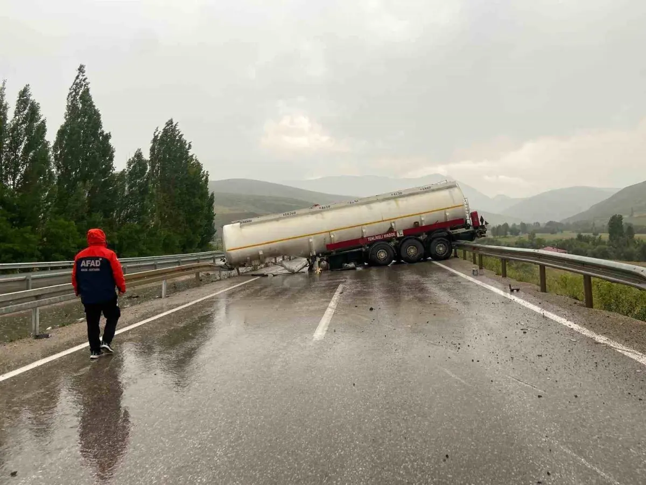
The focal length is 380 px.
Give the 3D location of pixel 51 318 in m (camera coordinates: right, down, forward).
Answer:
(-6.55, 1.82, 9.24)

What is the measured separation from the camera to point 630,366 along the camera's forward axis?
4.01m

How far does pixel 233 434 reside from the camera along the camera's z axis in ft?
9.73

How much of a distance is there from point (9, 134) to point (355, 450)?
111ft

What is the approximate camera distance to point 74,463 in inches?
106

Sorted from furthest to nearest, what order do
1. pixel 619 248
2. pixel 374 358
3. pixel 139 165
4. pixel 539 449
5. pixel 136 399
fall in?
pixel 619 248
pixel 139 165
pixel 374 358
pixel 136 399
pixel 539 449

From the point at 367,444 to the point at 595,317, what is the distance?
5407 millimetres

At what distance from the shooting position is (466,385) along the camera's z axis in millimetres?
3705

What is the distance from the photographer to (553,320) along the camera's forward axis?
19.8 ft

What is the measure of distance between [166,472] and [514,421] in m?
2.56

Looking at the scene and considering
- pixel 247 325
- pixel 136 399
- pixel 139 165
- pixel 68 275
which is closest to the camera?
pixel 136 399

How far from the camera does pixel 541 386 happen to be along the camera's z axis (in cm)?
361

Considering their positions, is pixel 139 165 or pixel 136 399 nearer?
pixel 136 399

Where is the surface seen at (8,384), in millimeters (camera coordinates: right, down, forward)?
(-3577, 1615, 4363)

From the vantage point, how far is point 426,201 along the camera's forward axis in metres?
18.2

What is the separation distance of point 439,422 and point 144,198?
124 ft

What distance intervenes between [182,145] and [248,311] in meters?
41.5

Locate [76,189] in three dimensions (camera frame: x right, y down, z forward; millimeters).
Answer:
(-18308, -3893, 28422)

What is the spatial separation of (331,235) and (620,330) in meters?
12.9

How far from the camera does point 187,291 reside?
1303 cm

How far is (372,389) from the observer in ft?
12.1

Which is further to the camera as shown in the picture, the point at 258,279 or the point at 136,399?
the point at 258,279

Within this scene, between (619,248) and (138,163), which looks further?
(619,248)
